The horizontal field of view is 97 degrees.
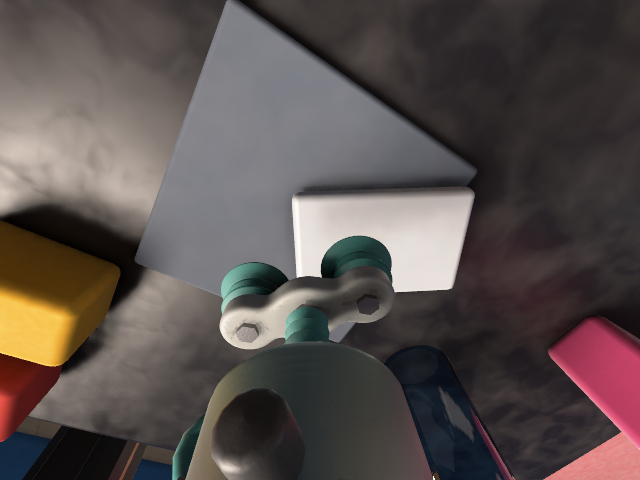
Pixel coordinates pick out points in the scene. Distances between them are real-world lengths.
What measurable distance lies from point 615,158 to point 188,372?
39.1 centimetres

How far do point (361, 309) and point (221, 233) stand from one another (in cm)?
12.9

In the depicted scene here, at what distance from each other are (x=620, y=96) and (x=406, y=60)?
0.14 metres

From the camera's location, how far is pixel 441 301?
9.89 inches

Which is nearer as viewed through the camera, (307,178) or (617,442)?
(307,178)

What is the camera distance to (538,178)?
20.5 cm

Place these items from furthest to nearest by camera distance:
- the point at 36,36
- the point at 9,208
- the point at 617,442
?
the point at 617,442, the point at 9,208, the point at 36,36

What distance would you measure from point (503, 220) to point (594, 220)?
0.07 meters

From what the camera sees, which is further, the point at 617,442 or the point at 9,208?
the point at 617,442

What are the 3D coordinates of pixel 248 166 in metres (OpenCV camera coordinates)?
(-0.045, -0.047, 0.180)

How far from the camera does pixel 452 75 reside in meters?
0.17

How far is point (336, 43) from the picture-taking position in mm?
162

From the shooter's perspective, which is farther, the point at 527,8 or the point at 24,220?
the point at 24,220

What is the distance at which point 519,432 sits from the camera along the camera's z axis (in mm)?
353

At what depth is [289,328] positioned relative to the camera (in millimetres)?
99

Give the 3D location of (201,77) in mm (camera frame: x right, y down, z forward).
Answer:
(-66, -90, 157)

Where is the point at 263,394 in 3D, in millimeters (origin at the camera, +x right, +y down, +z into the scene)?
(-9, 24, 44)

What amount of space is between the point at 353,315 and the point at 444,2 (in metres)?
0.18

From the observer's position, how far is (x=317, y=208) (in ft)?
0.59

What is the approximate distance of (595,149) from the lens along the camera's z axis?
0.20 metres

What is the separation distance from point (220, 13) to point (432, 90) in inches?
5.07

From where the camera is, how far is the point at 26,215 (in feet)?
0.64

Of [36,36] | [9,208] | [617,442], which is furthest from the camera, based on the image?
[617,442]
